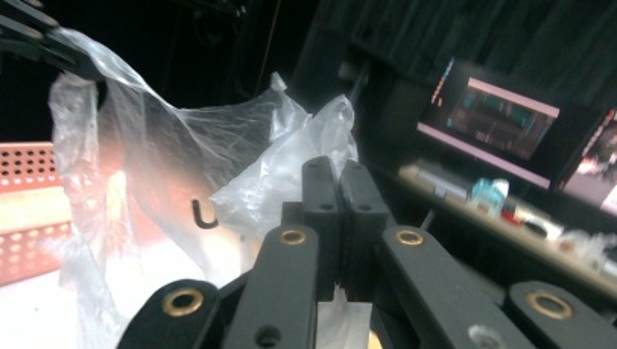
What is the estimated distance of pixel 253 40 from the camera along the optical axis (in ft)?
4.946

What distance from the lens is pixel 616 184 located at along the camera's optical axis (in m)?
1.212

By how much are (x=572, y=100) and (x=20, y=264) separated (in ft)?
5.574

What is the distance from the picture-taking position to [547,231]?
3.881ft

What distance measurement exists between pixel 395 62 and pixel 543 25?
2.373 ft

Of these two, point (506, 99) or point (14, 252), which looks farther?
point (506, 99)

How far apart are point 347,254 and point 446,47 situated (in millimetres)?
2043

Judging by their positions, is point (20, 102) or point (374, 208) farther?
point (20, 102)

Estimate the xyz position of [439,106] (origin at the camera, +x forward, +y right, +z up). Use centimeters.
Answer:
(156.4, 62.0, 32.0)

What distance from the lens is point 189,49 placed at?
1.473m

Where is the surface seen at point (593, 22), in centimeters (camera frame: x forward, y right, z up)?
(150.7, 129.2, 69.3)

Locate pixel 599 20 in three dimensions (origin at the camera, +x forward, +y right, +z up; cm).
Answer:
(149.7, 130.9, 69.5)

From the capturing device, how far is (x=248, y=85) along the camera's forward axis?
1563 millimetres

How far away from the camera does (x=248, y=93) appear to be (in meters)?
1.568

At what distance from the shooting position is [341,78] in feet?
6.950

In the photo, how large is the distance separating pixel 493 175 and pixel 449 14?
93.8 cm

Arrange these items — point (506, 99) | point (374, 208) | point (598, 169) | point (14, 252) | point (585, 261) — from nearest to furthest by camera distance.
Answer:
point (374, 208), point (14, 252), point (585, 261), point (598, 169), point (506, 99)

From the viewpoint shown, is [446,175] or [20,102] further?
[446,175]

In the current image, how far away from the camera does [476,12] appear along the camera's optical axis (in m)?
1.746

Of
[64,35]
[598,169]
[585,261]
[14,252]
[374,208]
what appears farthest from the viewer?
[598,169]

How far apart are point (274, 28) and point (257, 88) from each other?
0.926ft

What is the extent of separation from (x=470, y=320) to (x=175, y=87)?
1.641m

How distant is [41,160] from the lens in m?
0.519
